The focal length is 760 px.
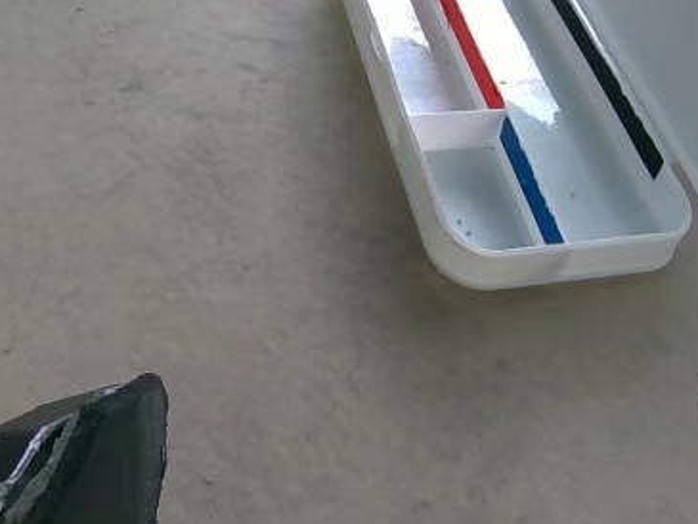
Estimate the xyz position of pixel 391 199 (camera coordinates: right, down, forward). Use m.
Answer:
(0.014, -0.020, 0.248)

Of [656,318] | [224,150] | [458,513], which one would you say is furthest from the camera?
[224,150]

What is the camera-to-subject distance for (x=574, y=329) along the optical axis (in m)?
0.221

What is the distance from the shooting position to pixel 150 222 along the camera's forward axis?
0.243 m

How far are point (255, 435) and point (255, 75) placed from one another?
143 mm

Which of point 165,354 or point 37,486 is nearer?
point 37,486

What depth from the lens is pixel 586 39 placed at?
0.928 ft

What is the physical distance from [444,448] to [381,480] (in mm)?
19

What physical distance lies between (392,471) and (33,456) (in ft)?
0.449

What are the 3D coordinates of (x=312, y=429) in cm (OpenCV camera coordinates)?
(-1.0, 4.5, 20.1)

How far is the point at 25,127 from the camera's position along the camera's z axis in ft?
0.882

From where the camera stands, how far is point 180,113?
273mm

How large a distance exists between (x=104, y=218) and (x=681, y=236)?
0.595 ft

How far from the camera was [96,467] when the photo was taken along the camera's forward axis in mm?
73

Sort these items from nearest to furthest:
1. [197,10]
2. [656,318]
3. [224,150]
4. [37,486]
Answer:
[37,486], [656,318], [224,150], [197,10]

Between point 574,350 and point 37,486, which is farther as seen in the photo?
point 574,350

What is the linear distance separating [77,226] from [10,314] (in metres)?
0.036

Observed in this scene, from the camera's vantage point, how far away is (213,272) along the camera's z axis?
231 mm

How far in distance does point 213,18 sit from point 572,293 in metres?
0.178

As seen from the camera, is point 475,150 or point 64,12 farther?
point 64,12

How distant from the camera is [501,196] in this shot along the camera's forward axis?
9.73 inches

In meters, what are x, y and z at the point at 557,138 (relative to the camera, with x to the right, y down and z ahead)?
(0.073, -0.042, 0.266)

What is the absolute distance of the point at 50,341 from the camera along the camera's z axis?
21.6 centimetres
